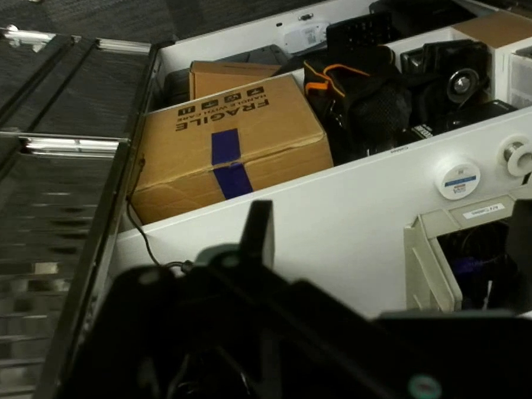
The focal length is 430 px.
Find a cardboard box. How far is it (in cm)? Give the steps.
Location: (237, 141)
Endpoints: (141, 170), (315, 117)
Size in pixels = √((315 - 141)² + (170 - 117)²) = 182 px
Physical size ≈ 30.6 cm
Distance = focal length · physical size / size in pixels = 430 · 30.6 / 182 = 72.3 cm
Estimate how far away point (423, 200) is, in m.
0.671
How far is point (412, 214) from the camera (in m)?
0.680
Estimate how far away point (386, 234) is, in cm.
69.1
